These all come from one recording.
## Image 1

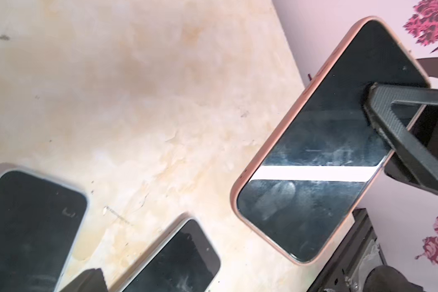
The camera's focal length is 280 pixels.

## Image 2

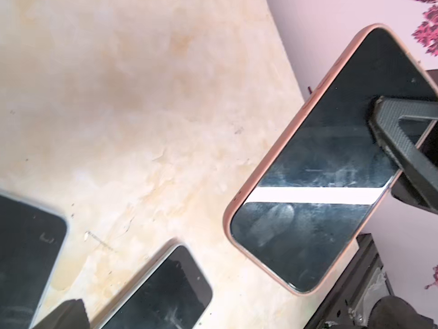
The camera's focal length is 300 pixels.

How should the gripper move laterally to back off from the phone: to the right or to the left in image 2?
left
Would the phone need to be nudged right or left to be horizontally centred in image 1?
left
